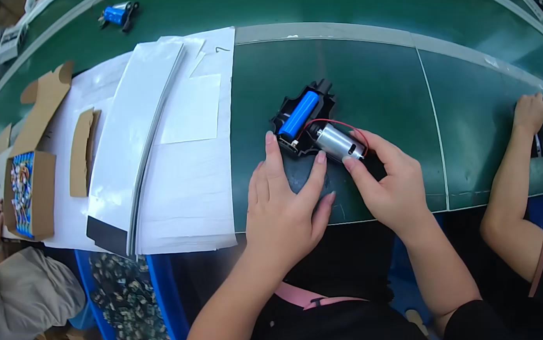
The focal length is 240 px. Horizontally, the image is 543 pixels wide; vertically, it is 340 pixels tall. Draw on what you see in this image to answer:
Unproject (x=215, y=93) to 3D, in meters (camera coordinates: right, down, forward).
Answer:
(-0.087, -0.118, 0.347)

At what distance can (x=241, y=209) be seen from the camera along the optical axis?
0.324m

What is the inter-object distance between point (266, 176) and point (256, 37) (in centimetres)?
24.4

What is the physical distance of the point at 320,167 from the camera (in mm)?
295

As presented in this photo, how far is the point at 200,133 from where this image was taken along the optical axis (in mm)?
338

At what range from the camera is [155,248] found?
326mm

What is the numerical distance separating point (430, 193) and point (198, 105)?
379 mm

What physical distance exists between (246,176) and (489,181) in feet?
1.421

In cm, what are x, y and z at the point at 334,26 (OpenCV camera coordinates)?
(10.1, -25.7, 35.8)

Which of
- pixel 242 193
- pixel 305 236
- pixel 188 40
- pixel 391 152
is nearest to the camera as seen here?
pixel 391 152

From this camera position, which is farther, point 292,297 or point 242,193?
point 292,297

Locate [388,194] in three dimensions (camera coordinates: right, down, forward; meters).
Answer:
(0.131, 0.026, 0.246)

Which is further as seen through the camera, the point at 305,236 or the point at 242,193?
the point at 242,193

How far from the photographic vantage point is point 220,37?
14.17 inches

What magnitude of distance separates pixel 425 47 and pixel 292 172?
0.354 metres

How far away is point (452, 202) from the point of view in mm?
304

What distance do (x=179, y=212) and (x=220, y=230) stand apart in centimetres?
6.6

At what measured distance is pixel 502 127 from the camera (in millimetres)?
314

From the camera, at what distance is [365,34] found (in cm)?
35.1

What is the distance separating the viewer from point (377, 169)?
26.6cm

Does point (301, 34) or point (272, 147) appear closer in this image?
point (272, 147)

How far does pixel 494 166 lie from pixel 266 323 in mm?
523

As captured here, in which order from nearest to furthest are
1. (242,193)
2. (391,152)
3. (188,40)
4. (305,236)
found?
(391,152) → (305,236) → (242,193) → (188,40)
